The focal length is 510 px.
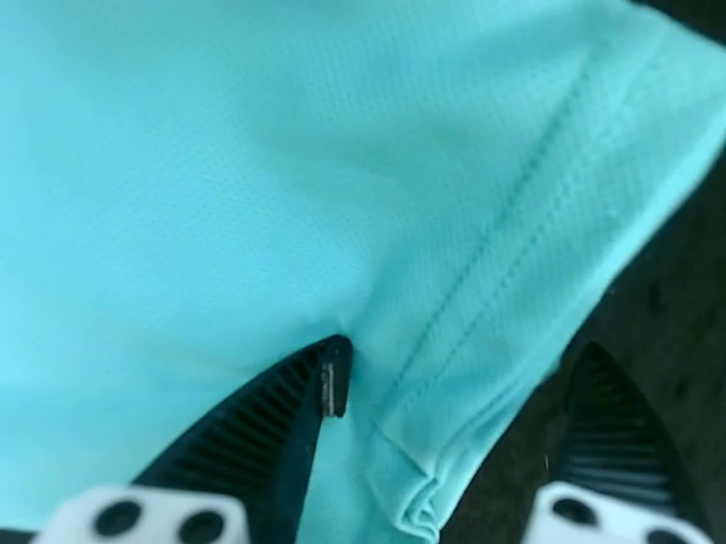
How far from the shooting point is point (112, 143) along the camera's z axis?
0.361ft

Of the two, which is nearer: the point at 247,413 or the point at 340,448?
the point at 247,413

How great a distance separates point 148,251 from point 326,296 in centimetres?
4.3

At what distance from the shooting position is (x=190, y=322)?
12.7 centimetres

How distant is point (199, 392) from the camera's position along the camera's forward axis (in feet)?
0.442

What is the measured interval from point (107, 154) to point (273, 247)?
0.132 feet

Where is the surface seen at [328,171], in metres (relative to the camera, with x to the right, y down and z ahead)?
(-0.012, -0.023, 0.116)

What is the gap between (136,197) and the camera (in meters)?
0.115

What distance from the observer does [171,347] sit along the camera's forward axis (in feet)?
0.425

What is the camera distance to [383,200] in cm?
11.9

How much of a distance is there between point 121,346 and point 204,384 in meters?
0.022

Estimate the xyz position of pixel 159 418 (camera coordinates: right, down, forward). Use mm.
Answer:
(-58, 39, 136)

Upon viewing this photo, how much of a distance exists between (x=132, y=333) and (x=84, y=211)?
3.2 cm

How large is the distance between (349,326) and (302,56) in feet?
0.214

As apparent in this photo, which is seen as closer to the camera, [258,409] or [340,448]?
[258,409]

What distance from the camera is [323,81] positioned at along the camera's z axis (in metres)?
0.106

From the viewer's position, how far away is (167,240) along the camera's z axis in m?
0.119

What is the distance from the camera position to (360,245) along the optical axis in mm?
123

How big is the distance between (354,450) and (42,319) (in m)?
0.085

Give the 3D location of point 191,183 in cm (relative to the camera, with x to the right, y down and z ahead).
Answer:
(-4.2, -2.0, 11.5)
